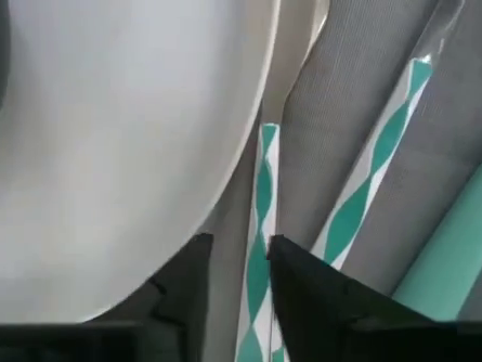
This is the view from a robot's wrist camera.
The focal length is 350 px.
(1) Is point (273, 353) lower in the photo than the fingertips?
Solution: yes
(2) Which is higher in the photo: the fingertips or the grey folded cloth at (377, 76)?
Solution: the grey folded cloth at (377, 76)
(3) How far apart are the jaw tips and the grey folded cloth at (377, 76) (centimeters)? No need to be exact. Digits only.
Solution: 7
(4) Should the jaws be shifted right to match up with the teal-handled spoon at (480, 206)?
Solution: yes
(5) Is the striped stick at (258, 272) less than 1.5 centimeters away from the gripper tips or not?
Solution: no
